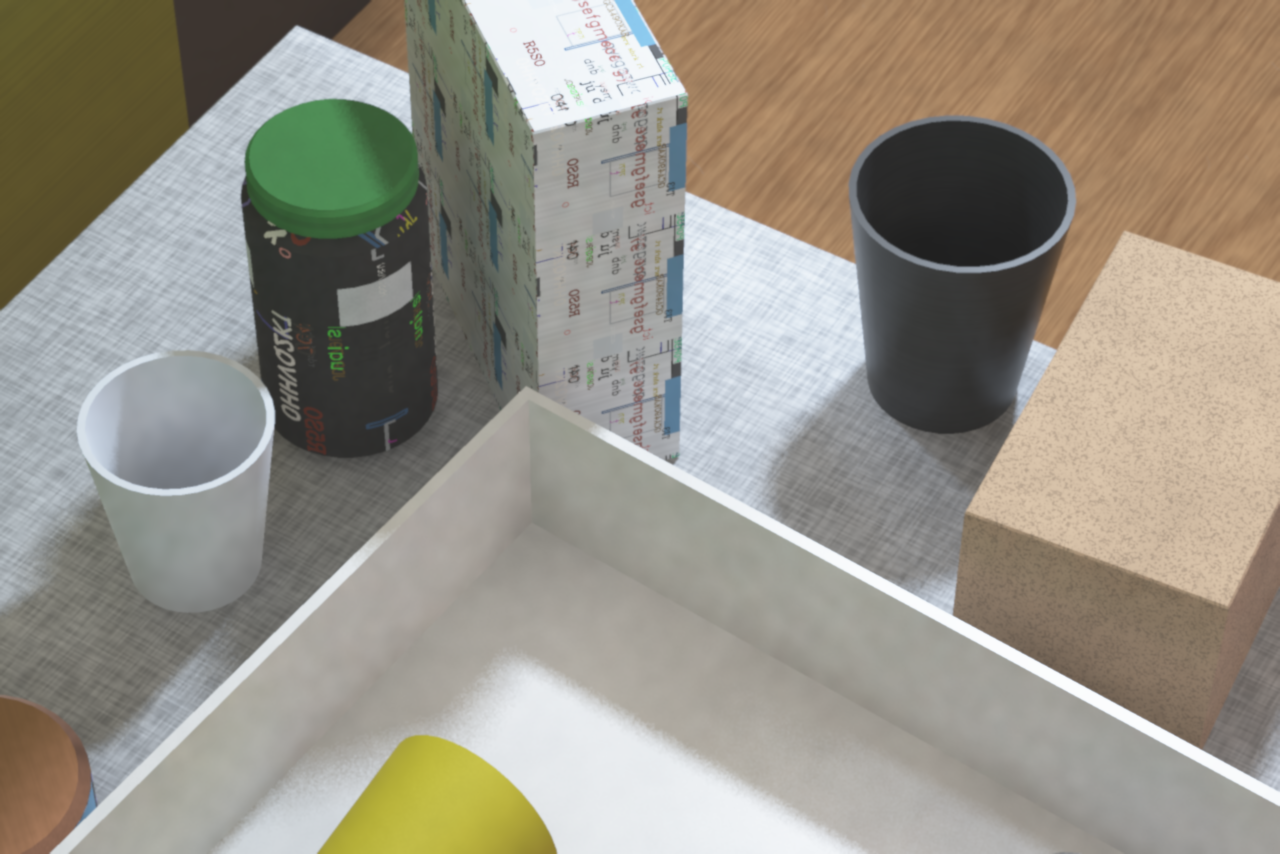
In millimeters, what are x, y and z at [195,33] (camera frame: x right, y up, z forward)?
(-359, 317, 2719)

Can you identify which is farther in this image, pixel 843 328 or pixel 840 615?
pixel 843 328

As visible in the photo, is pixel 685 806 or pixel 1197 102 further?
pixel 1197 102

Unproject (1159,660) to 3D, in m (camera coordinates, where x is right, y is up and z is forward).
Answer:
(0.190, -0.085, 1.232)

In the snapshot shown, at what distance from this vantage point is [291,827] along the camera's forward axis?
123.9 centimetres

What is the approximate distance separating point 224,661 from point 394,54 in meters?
1.67

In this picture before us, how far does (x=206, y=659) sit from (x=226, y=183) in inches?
10.43

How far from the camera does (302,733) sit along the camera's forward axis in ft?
4.11

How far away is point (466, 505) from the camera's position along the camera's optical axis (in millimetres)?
1282

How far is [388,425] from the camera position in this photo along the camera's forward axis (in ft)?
4.43

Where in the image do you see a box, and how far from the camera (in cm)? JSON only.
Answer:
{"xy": [1140, 492], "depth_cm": 123.2}

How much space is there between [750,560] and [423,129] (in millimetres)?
245

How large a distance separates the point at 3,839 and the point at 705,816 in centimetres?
25.4

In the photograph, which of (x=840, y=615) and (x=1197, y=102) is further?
(x=1197, y=102)

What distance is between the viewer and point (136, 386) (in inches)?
50.87

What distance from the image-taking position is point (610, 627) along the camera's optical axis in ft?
4.28

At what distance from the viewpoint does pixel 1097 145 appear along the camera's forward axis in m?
2.84

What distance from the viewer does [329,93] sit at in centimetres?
151.2
